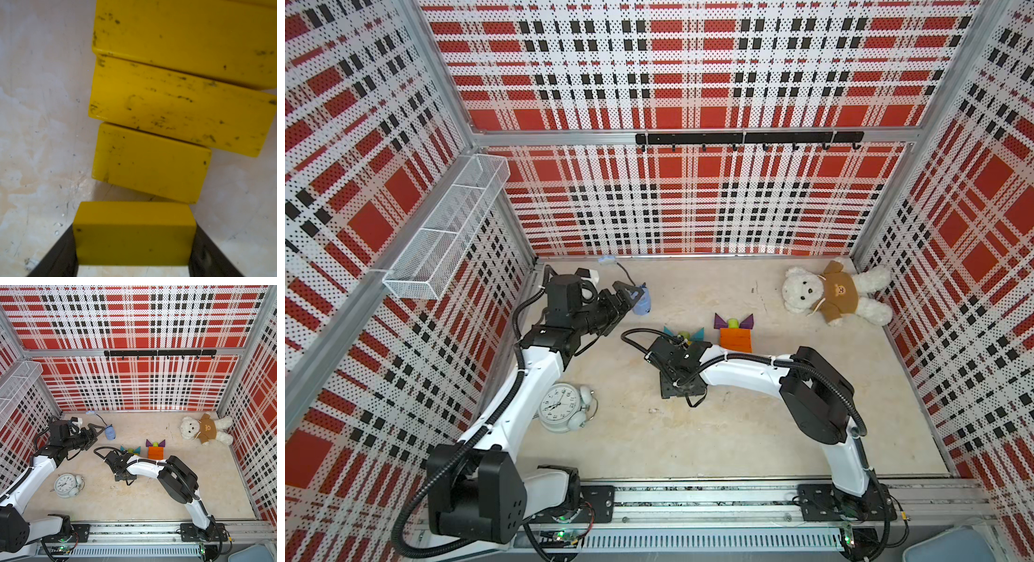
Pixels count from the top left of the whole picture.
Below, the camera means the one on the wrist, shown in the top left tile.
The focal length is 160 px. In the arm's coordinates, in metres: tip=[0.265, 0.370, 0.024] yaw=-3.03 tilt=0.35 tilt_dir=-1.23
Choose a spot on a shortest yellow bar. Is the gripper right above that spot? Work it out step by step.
Shortest yellow bar: pixel (149, 163)
Going straight down, the gripper lands at: (132, 217)
Offset right in the image ≈ 0.011 m
Offset up in the image ≈ 0.040 m
Image right, in the arm's axes = (cos(yaw), sin(yaw)) = (cos(-3.03), sin(-3.03)) = (-0.994, -0.111)
Image up, in the arm's axes = (-sin(yaw), cos(yaw)) = (0.111, -0.994)
Move = offset right * image right + offset up * image up = 0.011 * (-0.994, -0.111) + 0.040 * (0.111, -0.994) = (-0.006, -0.041) m
New position = tip + move = (0.265, 0.370) + (-0.006, -0.041) = (0.259, 0.329) m
Distance to move = sqrt((-0.006)^2 + (-0.041)^2) = 0.041 m
Lined up (within 0.02 m)? 0.041 >= 0.02, so no
